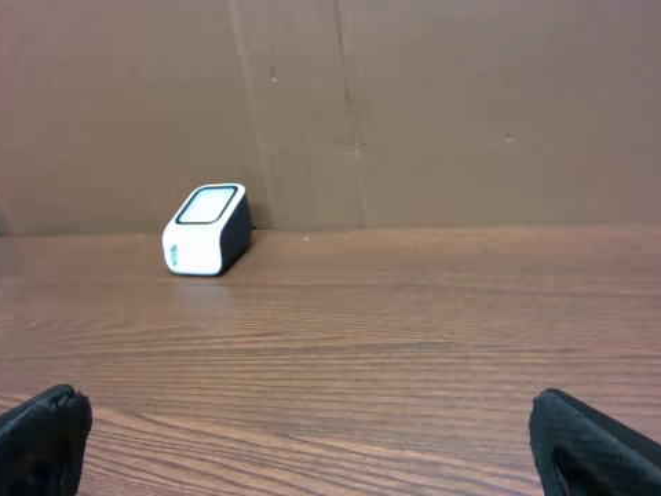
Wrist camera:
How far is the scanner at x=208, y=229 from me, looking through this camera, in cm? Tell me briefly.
The scanner at x=208, y=229 sits 56.9 cm from the camera.
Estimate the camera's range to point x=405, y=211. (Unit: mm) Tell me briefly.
The range from the camera to point x=405, y=211 is 638 mm.
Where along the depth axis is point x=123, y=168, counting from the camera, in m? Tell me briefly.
The estimated depth of point x=123, y=168 from the camera is 0.755 m.
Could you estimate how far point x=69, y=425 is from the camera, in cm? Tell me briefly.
Point x=69, y=425 lies at roughly 8.9 cm from the camera.
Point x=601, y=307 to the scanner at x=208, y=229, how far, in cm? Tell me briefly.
The scanner at x=208, y=229 lies at a distance from point x=601, y=307 of about 44.1 cm.
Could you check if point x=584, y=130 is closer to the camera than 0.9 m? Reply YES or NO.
YES
